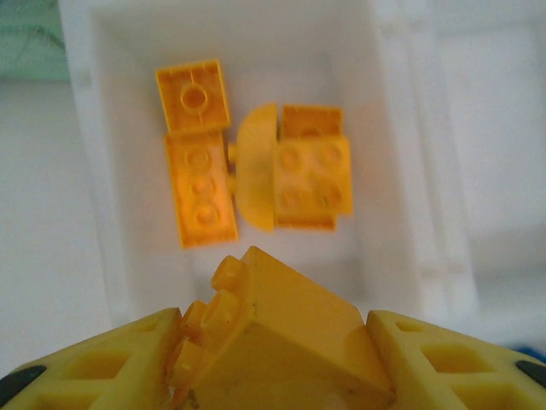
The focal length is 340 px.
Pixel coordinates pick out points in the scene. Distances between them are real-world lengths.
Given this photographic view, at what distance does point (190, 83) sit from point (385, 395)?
0.500 ft

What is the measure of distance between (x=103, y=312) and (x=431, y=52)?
8.37 inches

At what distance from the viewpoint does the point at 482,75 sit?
193mm

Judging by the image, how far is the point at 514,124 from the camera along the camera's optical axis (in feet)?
0.637

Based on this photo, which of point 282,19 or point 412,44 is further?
point 282,19

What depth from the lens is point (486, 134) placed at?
0.194m

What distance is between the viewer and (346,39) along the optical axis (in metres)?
0.149

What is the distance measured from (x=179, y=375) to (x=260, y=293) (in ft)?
0.079

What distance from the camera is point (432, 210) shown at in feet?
0.392

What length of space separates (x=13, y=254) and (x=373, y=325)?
0.213 metres

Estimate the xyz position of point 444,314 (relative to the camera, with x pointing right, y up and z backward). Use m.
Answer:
(0.062, -0.040, -0.120)

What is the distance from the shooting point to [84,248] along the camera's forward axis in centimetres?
19.8

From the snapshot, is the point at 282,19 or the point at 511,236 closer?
the point at 282,19

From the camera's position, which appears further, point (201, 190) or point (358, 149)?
point (201, 190)

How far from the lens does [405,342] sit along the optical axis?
0.071 metres

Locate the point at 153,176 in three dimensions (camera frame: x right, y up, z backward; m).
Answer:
(-0.057, 0.013, -0.159)

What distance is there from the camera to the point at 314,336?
70 millimetres

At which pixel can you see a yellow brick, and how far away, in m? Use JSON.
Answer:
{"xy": [290, 329], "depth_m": 0.067}
